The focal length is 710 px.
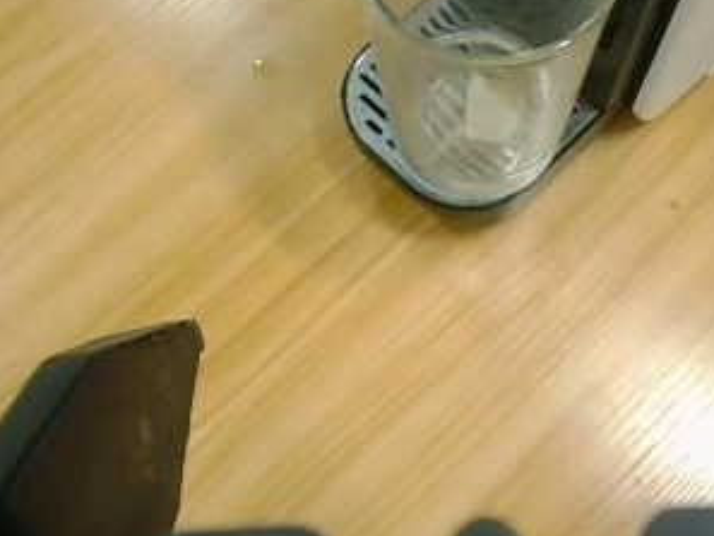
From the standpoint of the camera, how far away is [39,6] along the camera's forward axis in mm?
343

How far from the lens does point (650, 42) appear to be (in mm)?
251

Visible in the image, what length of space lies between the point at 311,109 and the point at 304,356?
0.11 m

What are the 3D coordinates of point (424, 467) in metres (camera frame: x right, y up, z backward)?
(0.024, -0.073, -0.257)

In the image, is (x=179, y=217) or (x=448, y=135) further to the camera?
(x=179, y=217)

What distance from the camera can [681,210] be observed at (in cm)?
28.5

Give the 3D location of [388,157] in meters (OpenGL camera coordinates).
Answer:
(0.012, 0.041, -0.276)

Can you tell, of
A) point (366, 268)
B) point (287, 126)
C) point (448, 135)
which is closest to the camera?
point (448, 135)

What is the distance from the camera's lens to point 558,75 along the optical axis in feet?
0.67

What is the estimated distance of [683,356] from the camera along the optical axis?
262 mm

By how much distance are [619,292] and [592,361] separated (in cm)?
3.1

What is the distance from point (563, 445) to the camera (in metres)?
0.25

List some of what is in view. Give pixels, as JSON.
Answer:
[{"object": "glass", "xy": [489, 15]}]

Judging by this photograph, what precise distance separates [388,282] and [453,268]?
0.087 ft

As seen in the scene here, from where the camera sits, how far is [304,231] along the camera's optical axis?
0.971ft

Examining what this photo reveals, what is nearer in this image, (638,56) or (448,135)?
(448,135)

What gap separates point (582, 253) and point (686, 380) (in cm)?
6.5

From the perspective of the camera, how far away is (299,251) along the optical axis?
0.29m
